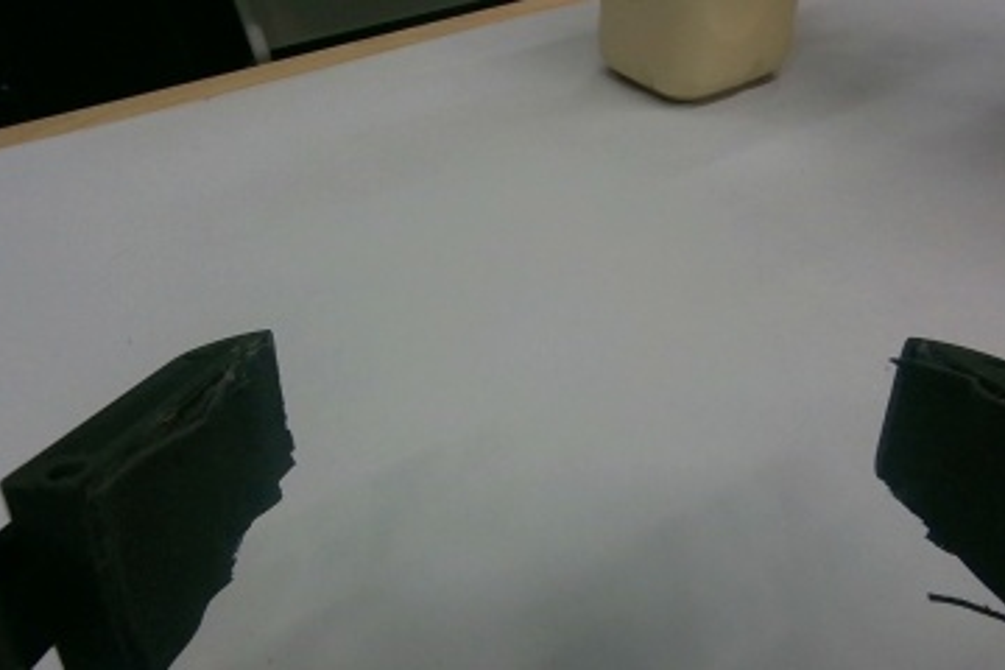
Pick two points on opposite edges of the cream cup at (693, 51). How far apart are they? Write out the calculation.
Physical span ≈ 9.7 cm
Opposite edges: (601, 51), (788, 51)
Span in the image = 788 − 601 = 187 px
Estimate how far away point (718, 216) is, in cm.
23.9
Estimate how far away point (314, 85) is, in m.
0.362
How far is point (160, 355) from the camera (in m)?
0.201
